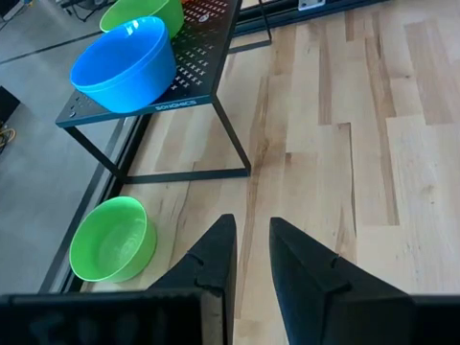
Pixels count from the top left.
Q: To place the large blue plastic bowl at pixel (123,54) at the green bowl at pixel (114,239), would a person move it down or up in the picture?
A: down
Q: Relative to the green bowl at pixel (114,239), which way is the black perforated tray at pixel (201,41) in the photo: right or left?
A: right
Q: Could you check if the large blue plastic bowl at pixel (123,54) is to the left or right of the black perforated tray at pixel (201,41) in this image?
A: left
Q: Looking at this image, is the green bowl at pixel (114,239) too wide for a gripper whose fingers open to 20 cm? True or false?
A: false
